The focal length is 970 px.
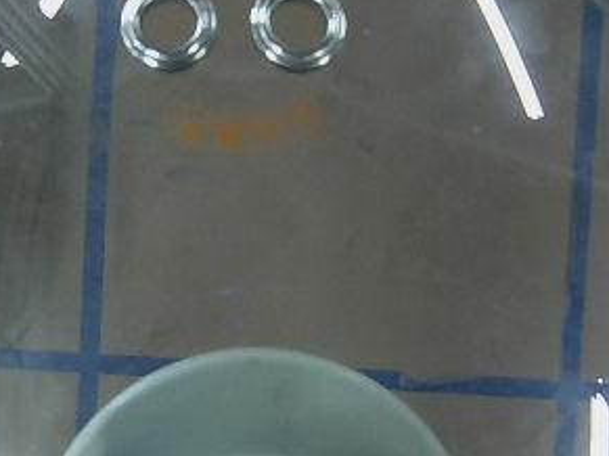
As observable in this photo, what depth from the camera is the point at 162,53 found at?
0.207m

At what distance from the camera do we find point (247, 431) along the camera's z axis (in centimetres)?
15.1

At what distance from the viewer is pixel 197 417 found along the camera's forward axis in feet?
0.499

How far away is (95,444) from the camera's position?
0.507 feet

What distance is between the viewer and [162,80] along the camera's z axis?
0.212 metres

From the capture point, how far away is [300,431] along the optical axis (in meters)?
0.152

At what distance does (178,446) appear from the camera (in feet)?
0.493

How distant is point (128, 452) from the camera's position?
0.151 m

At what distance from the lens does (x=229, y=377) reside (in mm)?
155
